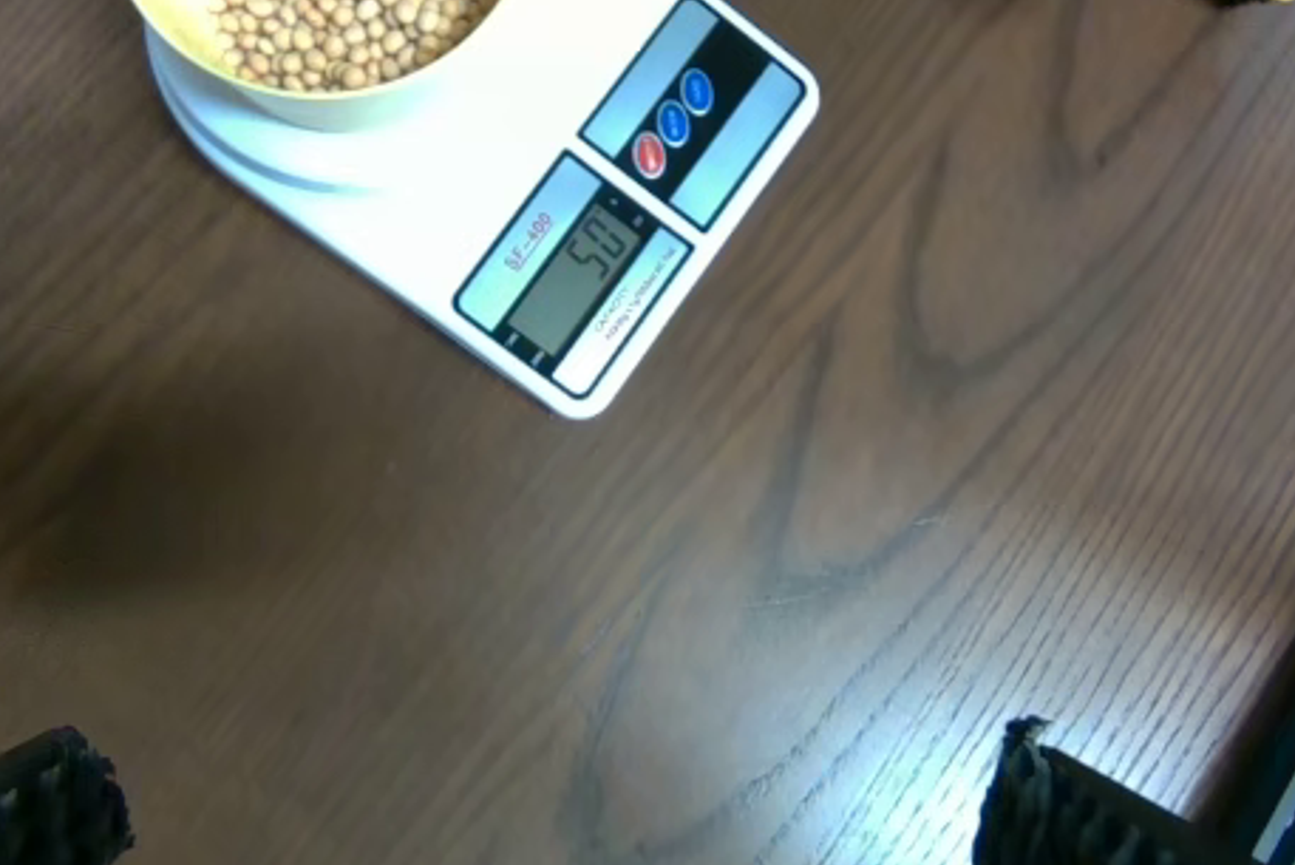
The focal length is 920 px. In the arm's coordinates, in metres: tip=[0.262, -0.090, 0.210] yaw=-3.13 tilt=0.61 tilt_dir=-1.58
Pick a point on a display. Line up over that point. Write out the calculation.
Display: pixel (596, 253)
Going straight down, the gripper lands at: (541, 669)
Error right in the picture ~ 0.016 m
Error up in the picture ~ 0.139 m
Picture right, in the arm's axes = (cos(yaw), sin(yaw)) = (cos(-3.13), sin(-3.13)) = (-1.000, -0.012)
Picture up, in the arm's axes = (-sin(yaw), cos(yaw)) = (0.012, -1.000)
Move = error right * picture right + error up * picture up = 0.016 * (-1.000, -0.012) + 0.139 * (0.012, -1.000) = (-0.014, -0.139) m
New position = tip + move = (0.262, -0.090) + (-0.014, -0.139) = (0.248, -0.229) m
Distance to move = sqrt((-0.014)**2 + (-0.139)**2) = 0.140 m
Already lined up (within 0.02 m)? 0.140 >= 0.02, so no
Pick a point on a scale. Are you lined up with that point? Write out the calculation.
Scale: pixel (534, 205)
Going straight down, the gripper lands at: (541, 669)
Error right in the picture ~ -0.005 m
Error up in the picture ~ 0.154 m
Picture right, in the arm's axes = (cos(yaw), sin(yaw)) = (cos(-3.13), sin(-3.13)) = (-1.000, -0.012)
Picture up, in the arm's axes = (-sin(yaw), cos(yaw)) = (0.012, -1.000)
Move = error right * picture right + error up * picture up = -0.005 * (-1.000, -0.012) + 0.154 * (0.012, -1.000) = (0.007, -0.154) m
New position = tip + move = (0.262, -0.090) + (0.007, -0.154) = (0.269, -0.244) m
Distance to move = sqrt(0.007**2 + (-0.154)**2) = 0.154 m
Lined up (within 0.02 m)? 0.154 >= 0.02, so no
